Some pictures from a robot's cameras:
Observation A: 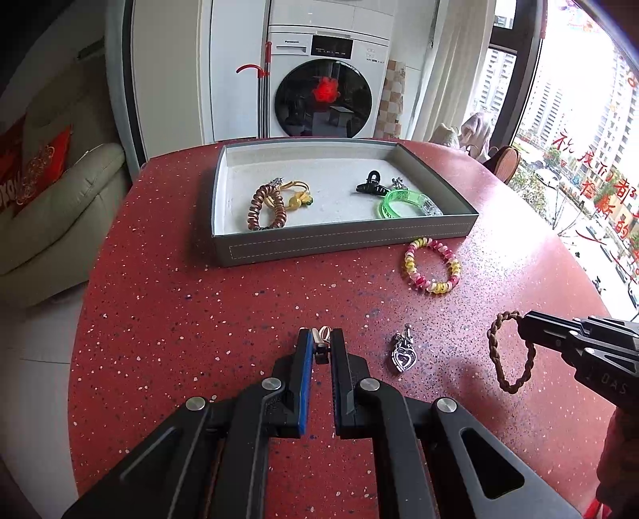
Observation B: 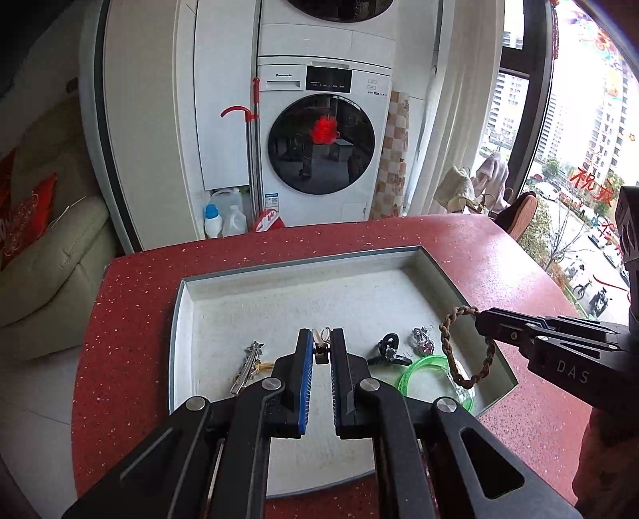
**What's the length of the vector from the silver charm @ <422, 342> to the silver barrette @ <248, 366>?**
around 165 mm

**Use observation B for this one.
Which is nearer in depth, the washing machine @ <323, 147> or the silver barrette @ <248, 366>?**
the silver barrette

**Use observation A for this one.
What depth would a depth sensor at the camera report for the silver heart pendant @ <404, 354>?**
around 164 mm

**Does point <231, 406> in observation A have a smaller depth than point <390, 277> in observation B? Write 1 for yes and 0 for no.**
1

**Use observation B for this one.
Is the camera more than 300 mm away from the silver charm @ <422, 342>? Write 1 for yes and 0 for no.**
0

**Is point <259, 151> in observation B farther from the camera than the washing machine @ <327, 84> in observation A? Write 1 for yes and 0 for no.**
0

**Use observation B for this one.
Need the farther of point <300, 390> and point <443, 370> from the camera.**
point <443, 370>

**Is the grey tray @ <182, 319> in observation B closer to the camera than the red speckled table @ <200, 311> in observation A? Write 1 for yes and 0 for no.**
0

